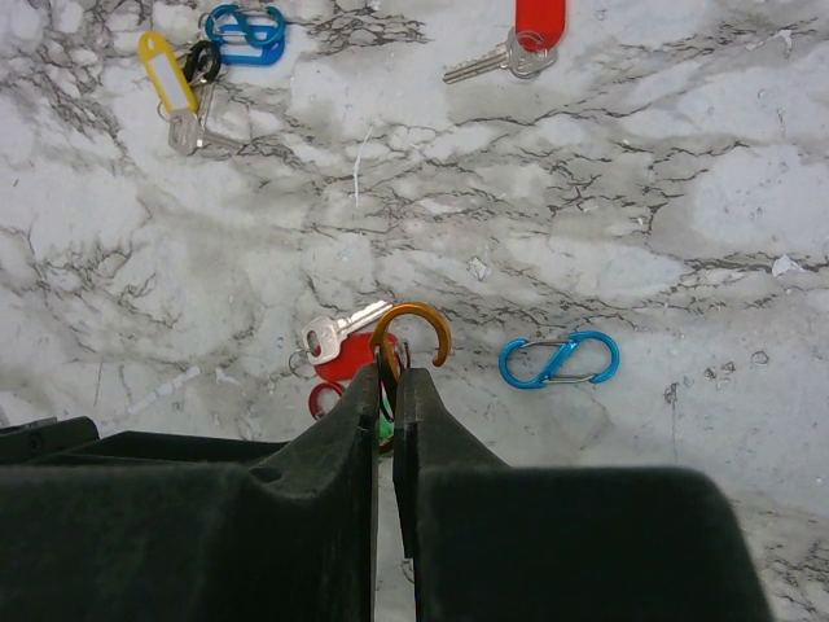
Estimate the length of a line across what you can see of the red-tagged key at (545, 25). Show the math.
Real size ≈ 2.2 cm
Endpoints: (516, 25), (565, 25)
Size in pixels = 565 - 516 = 49 px
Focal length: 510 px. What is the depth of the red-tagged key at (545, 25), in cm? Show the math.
Depth = focal length × real size / size in pixels = 510 × 2.2 / 49 = 22.9 cm
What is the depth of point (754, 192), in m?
0.20
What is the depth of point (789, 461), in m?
0.20
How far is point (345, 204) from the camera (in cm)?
26.5
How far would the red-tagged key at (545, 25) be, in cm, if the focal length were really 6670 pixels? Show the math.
Depth = focal length × real size / size in pixels = 6670 × 2.2 / 49 = 299.5 cm
